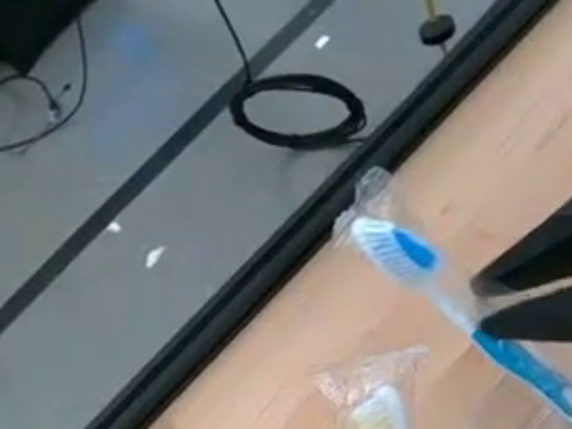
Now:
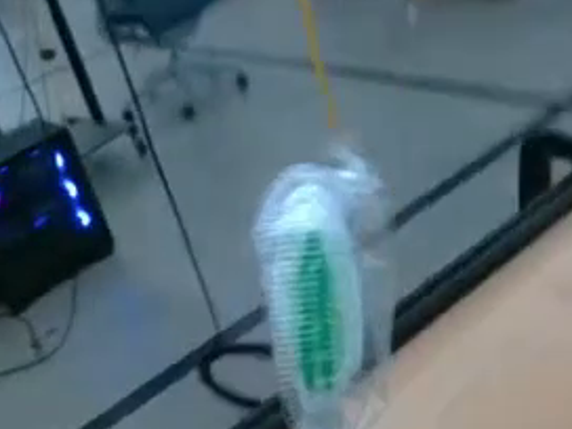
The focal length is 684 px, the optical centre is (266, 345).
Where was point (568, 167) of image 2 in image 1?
out of view
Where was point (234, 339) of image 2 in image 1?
[262, 70]
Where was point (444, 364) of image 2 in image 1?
[532, 98]
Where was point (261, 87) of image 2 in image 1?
out of view
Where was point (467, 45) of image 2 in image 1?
out of view
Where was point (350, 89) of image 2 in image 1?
out of view
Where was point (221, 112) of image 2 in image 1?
out of view
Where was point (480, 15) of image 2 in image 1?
out of view
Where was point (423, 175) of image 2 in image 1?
out of view
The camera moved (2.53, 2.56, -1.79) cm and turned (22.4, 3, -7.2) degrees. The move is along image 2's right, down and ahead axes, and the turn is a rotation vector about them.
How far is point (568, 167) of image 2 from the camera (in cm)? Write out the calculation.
Same point in image 1: out of view, so can't triangulate
Estimated depth ≈ 59.3 cm
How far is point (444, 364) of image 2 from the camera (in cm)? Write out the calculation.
Same point in image 1: (532, 98)
Lens distortion: small
Without the rotation = (532, 98) rotated by (-22.4, -3, 7.2) degrees = (490, 407)
Disparity in x = 490 - 444 = 46 px
Pixels from centre = 490 - 266 = 224 px
Depth = (focal length * move right - pixels from centre * move ahead) / disparity = (684 * 2.53 - 224 * (-1.79)) / 46 = (1730.52 - (-400.96)) / 46 = 2131.48 / 46 = 46.3 cm
